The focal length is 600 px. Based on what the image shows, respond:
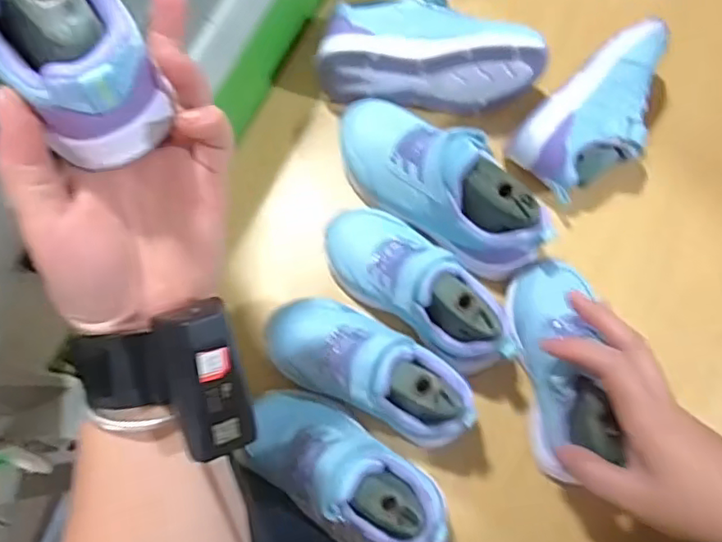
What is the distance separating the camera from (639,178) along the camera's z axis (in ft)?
1.753

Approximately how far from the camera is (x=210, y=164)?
0.933ft

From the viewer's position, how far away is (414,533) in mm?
385

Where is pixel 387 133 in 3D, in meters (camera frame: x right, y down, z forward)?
(0.022, -0.112, 0.491)

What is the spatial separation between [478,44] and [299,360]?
284mm

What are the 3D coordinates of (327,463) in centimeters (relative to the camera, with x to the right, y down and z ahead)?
(-2.2, 12.4, 39.0)

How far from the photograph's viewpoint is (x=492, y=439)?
469 mm

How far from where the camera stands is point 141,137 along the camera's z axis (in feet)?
0.885

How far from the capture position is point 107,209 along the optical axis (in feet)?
0.901

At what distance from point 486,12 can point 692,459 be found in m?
0.439

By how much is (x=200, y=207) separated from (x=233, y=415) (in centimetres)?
9.7

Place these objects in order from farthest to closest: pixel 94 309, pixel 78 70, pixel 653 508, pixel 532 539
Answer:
1. pixel 532 539
2. pixel 653 508
3. pixel 94 309
4. pixel 78 70

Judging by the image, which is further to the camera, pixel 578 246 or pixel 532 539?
pixel 578 246

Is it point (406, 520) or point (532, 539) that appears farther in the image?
point (532, 539)

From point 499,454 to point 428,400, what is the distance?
101 millimetres

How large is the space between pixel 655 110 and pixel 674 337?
213 mm

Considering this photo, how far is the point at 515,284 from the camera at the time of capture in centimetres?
48.2

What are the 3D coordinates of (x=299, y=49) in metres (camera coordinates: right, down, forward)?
(-0.058, -0.208, 0.567)

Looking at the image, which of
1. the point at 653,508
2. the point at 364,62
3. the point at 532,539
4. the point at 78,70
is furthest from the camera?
the point at 364,62

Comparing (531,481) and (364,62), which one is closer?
(531,481)

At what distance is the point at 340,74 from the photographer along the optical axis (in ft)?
1.662

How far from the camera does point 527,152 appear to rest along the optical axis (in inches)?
19.27

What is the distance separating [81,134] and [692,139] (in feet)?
1.646
